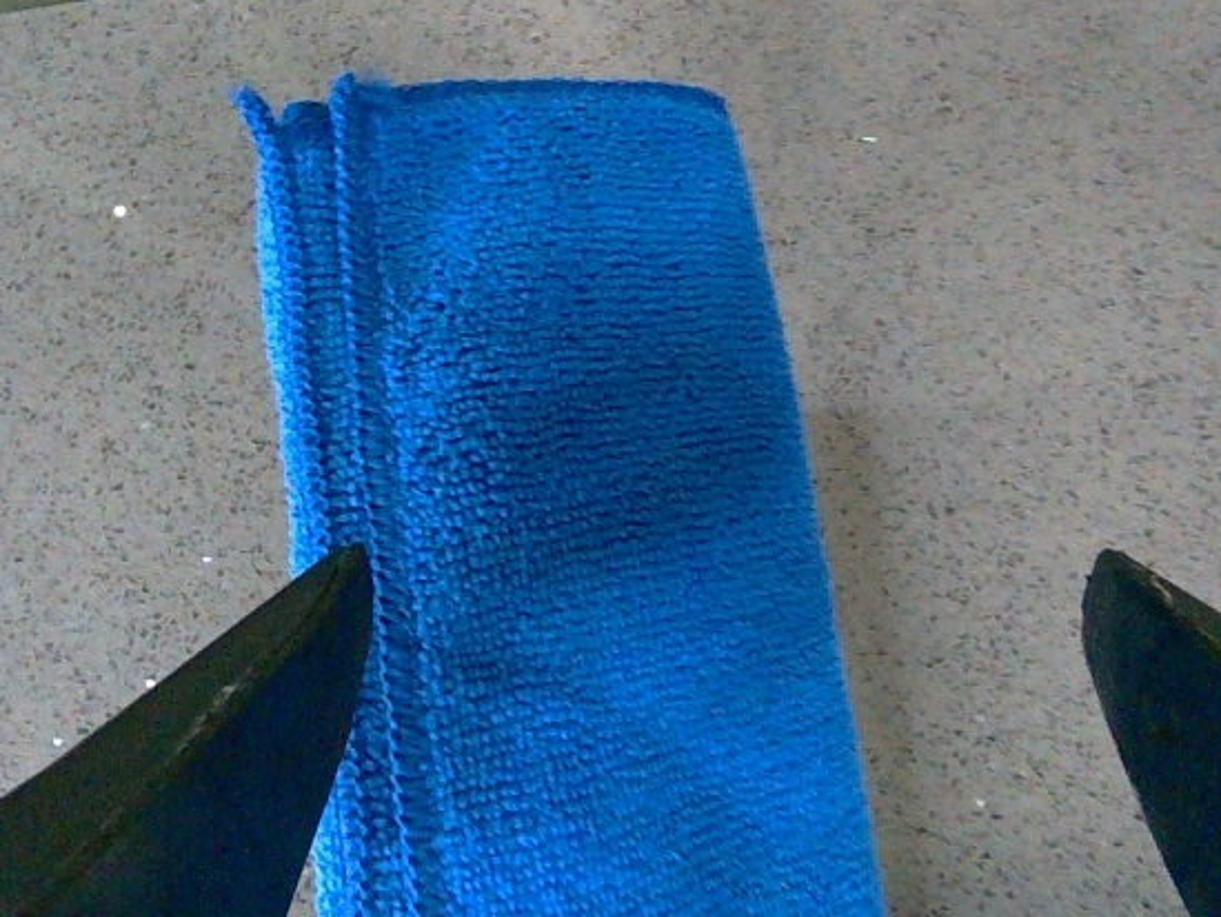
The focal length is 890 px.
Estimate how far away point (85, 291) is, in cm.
31.1
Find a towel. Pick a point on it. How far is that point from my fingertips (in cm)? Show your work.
Where the fingertips would meet: pixel (715, 583), depth ≈ 10.2 cm
Towel: pixel (562, 520), depth ≈ 13.4 cm
Ahead = object depth − fingertip depth = 13.4 − 10.2 = 3.2 cm
Right of the fingertips ≈ -2.0 cm
Down from the fingertips ≈ -0.3 cm
Straight-line distance = √(ahead² + right² + down²) = √(3.2² + (-2.0)² + (-0.3)²) = 3.8 cm
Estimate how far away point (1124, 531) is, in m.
0.271
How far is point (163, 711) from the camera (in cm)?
7.2
